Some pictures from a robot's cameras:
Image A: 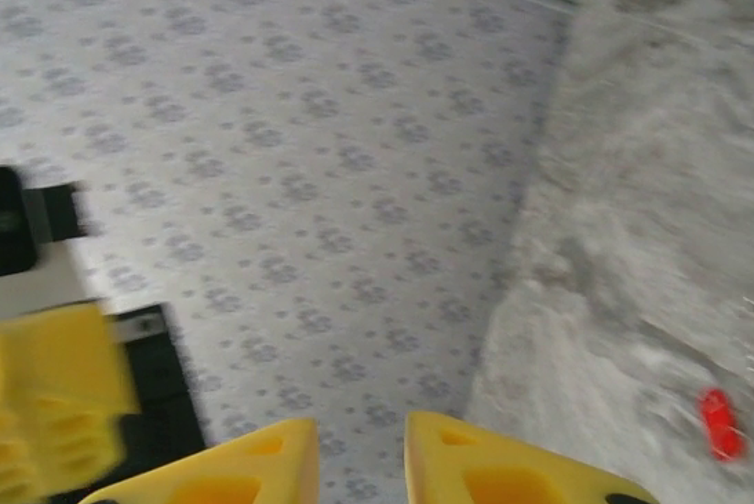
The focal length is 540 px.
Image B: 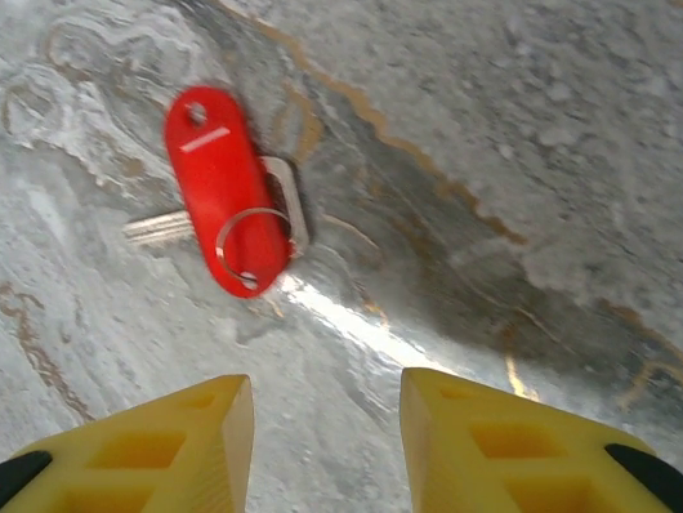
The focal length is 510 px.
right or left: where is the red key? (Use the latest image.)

left

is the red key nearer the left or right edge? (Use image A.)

right

